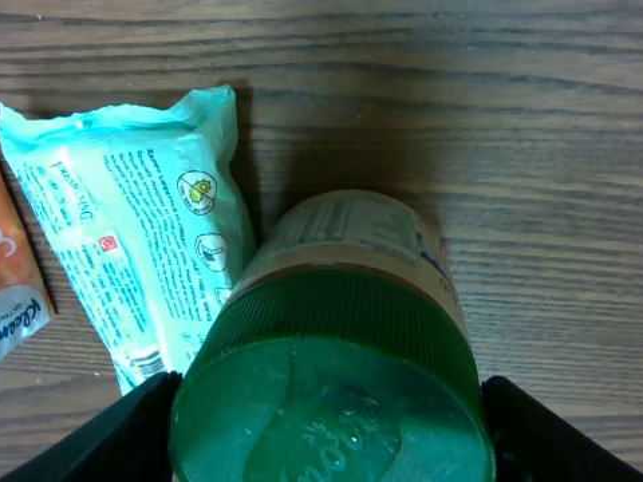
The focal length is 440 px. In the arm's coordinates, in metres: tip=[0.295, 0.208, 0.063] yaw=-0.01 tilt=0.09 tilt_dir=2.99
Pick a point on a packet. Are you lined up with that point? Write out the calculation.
Packet: at (119, 166)
Where the gripper would land: (334, 398)
Offset right in the image: about -0.066 m
Offset up in the image: about 0.038 m
Image right, in the arm's axes = (cos(yaw), sin(yaw)) = (cos(-0.01), sin(-0.01)) = (1.000, -0.010)
Image up, in the arm's axes = (-sin(yaw), cos(yaw)) = (0.010, 1.000)
Move = offset right * image right + offset up * image up = -0.066 * (1.000, -0.010) + 0.038 * (0.010, 1.000) = (-0.066, 0.039) m
Goal = tip + move = (0.295, 0.208) + (-0.066, 0.039) = (0.229, 0.247) m
Distance to move = sqrt((-0.066)^2 + 0.039^2) = 0.077 m
Lined up (within 0.02 m)? 0.077 >= 0.02, so no
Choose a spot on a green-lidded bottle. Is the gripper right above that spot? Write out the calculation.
Green-lidded bottle: at (328, 395)
Where the gripper would land: (334, 398)
Offset right in the image: about 0.000 m
Offset up in the image: about 0.012 m
Image right, in the arm's axes = (cos(yaw), sin(yaw)) = (cos(-0.01), sin(-0.01)) = (1.000, -0.010)
Image up, in the arm's axes = (-sin(yaw), cos(yaw)) = (0.010, 1.000)
Move = offset right * image right + offset up * image up = 0.000 * (1.000, -0.010) + 0.012 * (0.010, 1.000) = (0.000, 0.012) m
Goal = tip + move = (0.295, 0.208) + (0.000, 0.012) = (0.295, 0.220) m
Distance to move = sqrt(0.000^2 + 0.012^2) = 0.012 m
Lined up (within 0.02 m)? 0.012 < 0.02, so yes
